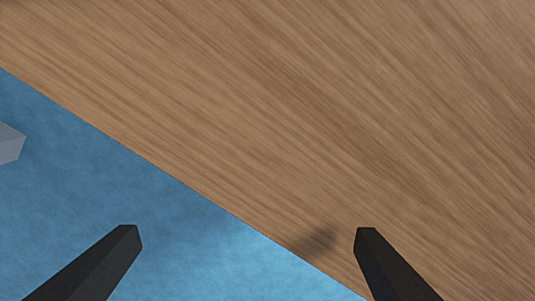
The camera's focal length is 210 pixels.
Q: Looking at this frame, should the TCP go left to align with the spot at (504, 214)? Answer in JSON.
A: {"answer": false}
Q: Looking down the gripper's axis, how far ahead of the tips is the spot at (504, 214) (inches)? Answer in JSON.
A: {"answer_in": 0.3}
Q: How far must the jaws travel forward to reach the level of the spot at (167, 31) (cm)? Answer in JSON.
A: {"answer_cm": 1.0}
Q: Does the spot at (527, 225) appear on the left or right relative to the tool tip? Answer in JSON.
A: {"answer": "right"}
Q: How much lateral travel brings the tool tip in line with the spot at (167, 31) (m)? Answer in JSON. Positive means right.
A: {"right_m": -0.026}
